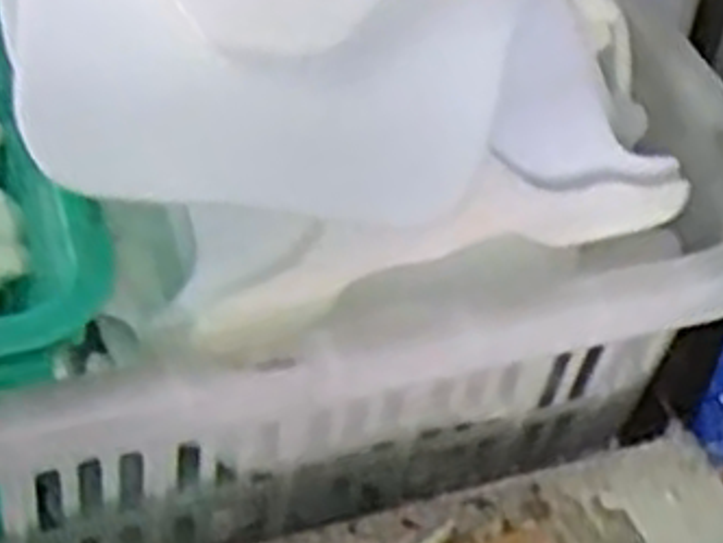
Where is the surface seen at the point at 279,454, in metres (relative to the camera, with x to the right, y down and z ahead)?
(-0.039, 0.088, 0.653)

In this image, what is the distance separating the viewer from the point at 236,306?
1.923 feet

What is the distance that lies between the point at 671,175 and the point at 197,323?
0.239m

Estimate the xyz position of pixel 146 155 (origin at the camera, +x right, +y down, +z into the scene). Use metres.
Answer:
(-0.094, -0.051, 0.601)

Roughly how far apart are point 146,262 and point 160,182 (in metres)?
0.106

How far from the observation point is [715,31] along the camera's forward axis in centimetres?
86.6

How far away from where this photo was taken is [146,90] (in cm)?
57.8

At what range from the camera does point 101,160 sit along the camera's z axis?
60.1cm

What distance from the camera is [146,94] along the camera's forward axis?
0.579m

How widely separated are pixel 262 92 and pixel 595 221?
0.170 m

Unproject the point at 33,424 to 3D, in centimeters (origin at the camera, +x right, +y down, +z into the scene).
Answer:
(-12.5, 5.8, 52.2)

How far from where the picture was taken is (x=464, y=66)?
0.574 metres

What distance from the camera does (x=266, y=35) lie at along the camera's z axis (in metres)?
0.553

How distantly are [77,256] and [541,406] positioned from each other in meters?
0.274

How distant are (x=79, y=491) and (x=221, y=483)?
2.71 inches

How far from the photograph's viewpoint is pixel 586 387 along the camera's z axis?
0.709 meters

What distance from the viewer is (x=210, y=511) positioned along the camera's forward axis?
66.6 cm
